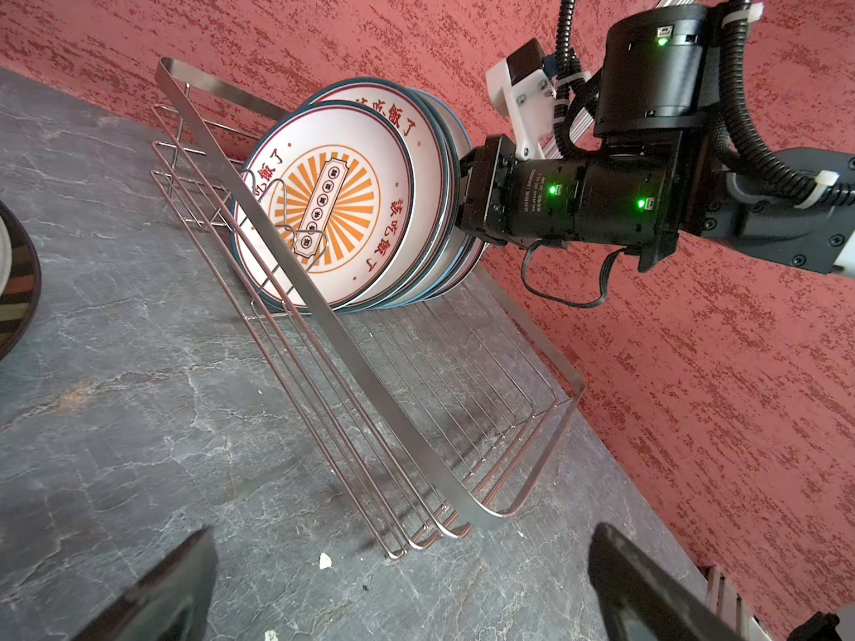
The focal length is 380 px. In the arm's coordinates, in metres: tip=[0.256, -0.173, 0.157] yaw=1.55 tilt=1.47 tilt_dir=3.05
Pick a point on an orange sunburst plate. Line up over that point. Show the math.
Orange sunburst plate: at (329, 202)
Spot straight below the gripper: below the picture
Gap right in the picture ≈ -0.049 m
Gap up in the picture ≈ 0.291 m
Picture right, in the arm's axes = (cos(yaw), sin(yaw)) = (cos(1.55), sin(1.55)) = (0.021, 1.000)
Picture up, in the arm's axes = (-sin(yaw), cos(yaw)) = (-1.000, 0.021)
Move = gap right × picture right + gap up × picture up = -0.049 × (0.021, 1.000) + 0.291 × (-1.000, 0.021) = (-0.292, -0.043) m
Target = tip + move = (0.256, -0.173) + (-0.292, -0.043) = (-0.036, -0.216) m
Distance to move = √((-0.292)² + (-0.043)²) = 0.295 m
Already lined up (within 0.02 m)? 0.295 ≥ 0.02, so no
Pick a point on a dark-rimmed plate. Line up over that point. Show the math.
Dark-rimmed plate: at (4, 317)
Spot straight below the gripper: below the picture
Gap right in the picture ≈ -0.161 m
Gap up in the picture ≈ 0.116 m
Picture right, in the arm's axes = (cos(yaw), sin(yaw)) = (cos(1.55), sin(1.55)) = (0.021, 1.000)
Picture up, in the arm's axes = (-sin(yaw), cos(yaw)) = (-1.000, 0.021)
Move = gap right × picture right + gap up × picture up = -0.161 × (0.021, 1.000) + 0.116 × (-1.000, 0.021) = (-0.119, -0.159) m
Target = tip + move = (0.256, -0.173) + (-0.119, -0.159) = (0.137, -0.332) m
Distance to move = √((-0.119)² + (-0.159)²) = 0.199 m
Already lined up (within 0.02 m)? 0.199 ≥ 0.02, so no
